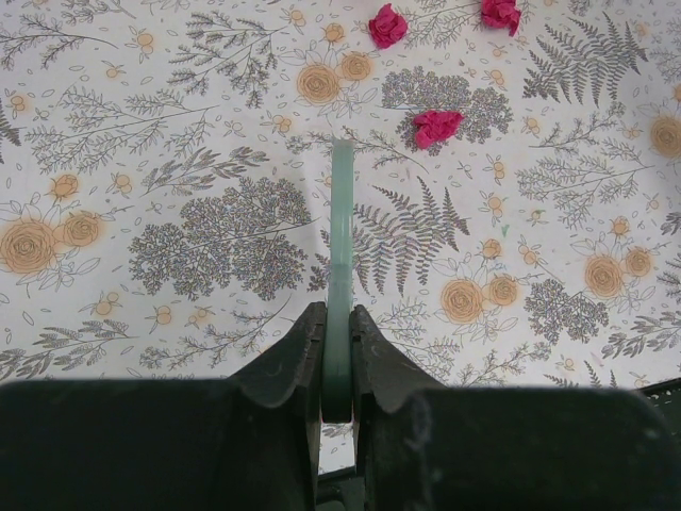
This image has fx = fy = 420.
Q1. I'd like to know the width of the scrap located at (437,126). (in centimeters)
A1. 3.1 cm

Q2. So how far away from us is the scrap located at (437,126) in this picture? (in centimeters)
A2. 37.4 cm

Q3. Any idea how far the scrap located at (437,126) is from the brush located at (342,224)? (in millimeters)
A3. 245 mm

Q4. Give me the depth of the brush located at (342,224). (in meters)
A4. 0.171 m

